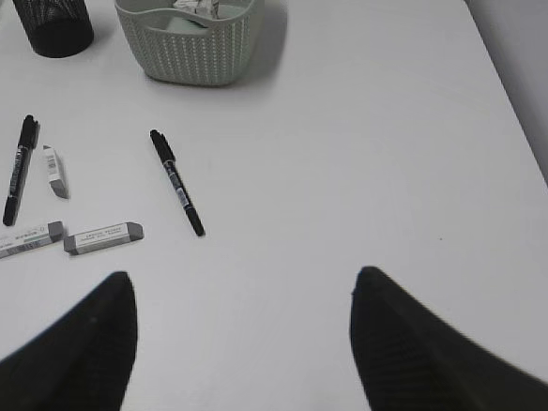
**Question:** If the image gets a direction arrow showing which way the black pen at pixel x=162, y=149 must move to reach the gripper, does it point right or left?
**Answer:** Right.

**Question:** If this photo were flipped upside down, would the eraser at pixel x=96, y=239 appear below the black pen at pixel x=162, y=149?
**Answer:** No.

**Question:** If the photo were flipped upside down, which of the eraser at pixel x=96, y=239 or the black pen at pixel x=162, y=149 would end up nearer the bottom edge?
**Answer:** The black pen.

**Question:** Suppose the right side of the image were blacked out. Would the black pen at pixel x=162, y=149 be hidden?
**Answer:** No.

